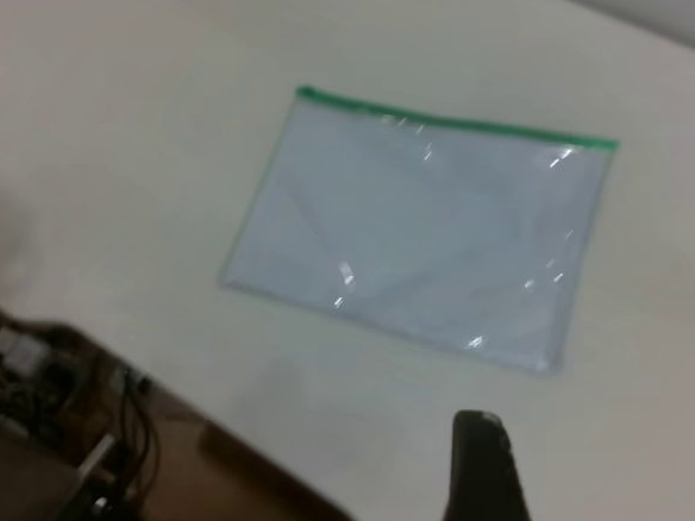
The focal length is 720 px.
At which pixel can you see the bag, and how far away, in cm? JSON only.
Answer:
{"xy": [427, 227], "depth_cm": 66.6}

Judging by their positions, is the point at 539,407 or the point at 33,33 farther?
the point at 33,33

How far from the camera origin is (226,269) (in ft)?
2.207

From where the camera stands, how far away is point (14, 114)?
0.773 metres

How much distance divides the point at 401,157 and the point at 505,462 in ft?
2.002

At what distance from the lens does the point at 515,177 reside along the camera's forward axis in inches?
26.64

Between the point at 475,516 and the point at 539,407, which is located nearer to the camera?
the point at 475,516

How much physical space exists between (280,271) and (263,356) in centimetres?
8.1

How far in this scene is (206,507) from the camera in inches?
41.22

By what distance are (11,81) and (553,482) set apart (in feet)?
2.223

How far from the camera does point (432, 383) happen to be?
60.8 centimetres

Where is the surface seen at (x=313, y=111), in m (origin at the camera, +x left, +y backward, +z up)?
(0.034, -0.733, 0.151)

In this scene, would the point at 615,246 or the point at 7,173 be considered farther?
the point at 7,173

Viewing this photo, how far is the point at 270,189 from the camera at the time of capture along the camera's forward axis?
27.61 inches

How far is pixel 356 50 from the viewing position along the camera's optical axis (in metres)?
0.757

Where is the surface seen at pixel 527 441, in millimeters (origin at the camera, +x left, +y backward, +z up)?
(-144, -581, -145)

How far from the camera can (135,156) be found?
735 mm

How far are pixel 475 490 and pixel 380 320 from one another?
1.766ft
